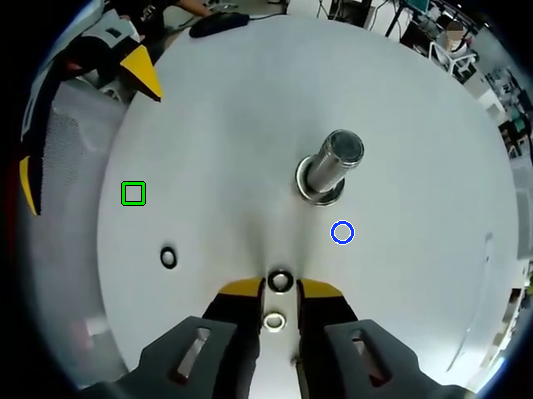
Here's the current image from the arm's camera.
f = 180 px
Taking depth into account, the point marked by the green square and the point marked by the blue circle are 19.1 centimetres apart.
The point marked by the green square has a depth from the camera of 13.3 centimetres.
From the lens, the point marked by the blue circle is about 12.5 centimetres away.
